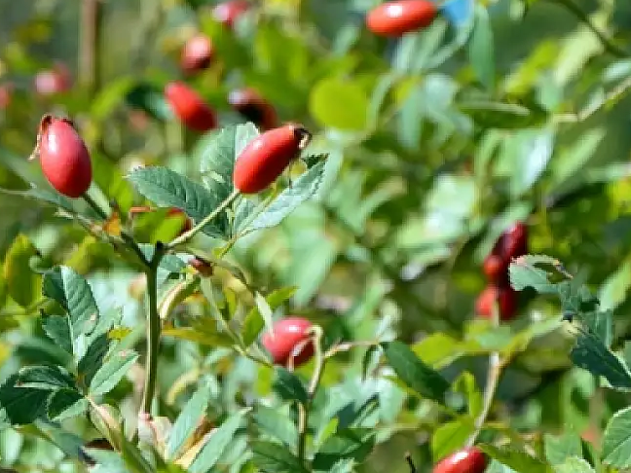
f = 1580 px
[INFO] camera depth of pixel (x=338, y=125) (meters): 0.611
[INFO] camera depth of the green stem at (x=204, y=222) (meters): 0.358
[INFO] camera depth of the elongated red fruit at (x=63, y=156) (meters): 0.378
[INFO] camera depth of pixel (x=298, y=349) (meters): 0.444
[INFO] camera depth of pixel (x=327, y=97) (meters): 0.601
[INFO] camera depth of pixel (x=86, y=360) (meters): 0.359
